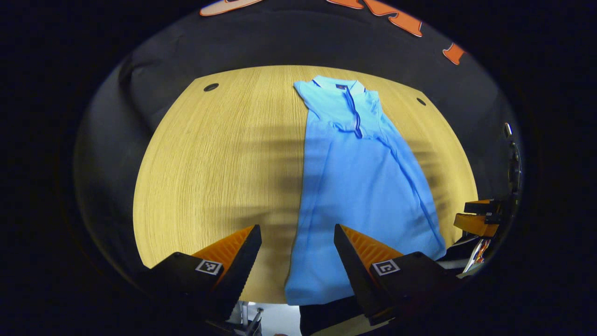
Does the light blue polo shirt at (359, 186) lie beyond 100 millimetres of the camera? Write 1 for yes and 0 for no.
1
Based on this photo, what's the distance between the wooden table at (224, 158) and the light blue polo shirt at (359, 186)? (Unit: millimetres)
270 millimetres
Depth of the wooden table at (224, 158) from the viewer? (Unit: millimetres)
275 millimetres
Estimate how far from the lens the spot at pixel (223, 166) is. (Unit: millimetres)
268 millimetres
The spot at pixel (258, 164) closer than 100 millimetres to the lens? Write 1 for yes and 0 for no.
0
